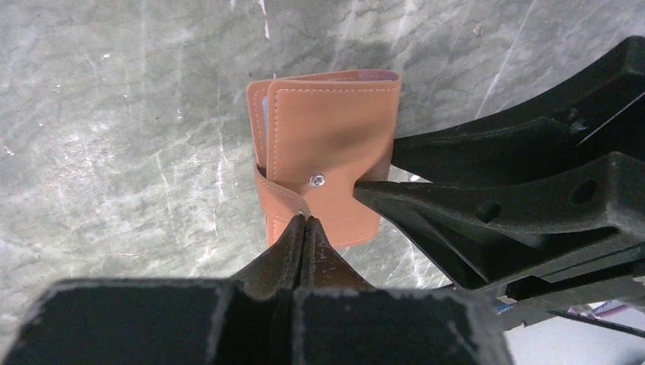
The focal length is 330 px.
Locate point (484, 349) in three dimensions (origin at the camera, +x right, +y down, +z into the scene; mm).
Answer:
(15, 15, 30)

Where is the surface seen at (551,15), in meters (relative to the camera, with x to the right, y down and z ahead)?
(0.134, -0.098, 0.188)

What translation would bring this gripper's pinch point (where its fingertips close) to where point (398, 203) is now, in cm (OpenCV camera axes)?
(4.4, -0.8, 1.4)

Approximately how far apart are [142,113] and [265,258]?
4.22 inches

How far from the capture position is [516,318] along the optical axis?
15.03 inches

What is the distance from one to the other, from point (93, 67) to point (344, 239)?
6.06 inches

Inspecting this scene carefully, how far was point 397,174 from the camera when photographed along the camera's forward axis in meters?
0.247

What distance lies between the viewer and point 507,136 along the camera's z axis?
0.142 metres

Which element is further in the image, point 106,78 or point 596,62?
point 106,78

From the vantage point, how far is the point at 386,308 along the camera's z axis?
1.26 inches

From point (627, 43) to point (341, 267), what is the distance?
12.2 cm

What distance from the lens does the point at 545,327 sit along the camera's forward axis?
16.44 inches

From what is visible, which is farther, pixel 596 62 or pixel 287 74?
pixel 287 74

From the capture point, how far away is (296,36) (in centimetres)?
15.6

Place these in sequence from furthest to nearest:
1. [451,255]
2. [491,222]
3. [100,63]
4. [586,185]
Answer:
1. [451,255]
2. [100,63]
3. [491,222]
4. [586,185]

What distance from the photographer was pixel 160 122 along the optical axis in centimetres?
16.0

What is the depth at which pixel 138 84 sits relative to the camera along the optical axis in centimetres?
14.8

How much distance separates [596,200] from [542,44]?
15.4cm

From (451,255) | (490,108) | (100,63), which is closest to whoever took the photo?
(100,63)

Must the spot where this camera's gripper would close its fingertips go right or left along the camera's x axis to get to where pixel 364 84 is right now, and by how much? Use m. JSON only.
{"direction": "right", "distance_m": 0.026}

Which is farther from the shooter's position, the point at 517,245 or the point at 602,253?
the point at 517,245

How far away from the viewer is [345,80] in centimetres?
16.2

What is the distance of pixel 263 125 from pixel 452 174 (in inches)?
4.11

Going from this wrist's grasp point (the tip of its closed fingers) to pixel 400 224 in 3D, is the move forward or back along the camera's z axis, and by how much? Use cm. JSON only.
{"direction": "forward", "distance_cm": 2.8}

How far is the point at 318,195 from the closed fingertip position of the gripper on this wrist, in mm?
31

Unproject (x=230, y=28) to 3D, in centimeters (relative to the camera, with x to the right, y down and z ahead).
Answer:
(-4.1, -7.0, 14.7)

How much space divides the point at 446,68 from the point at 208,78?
0.427 ft
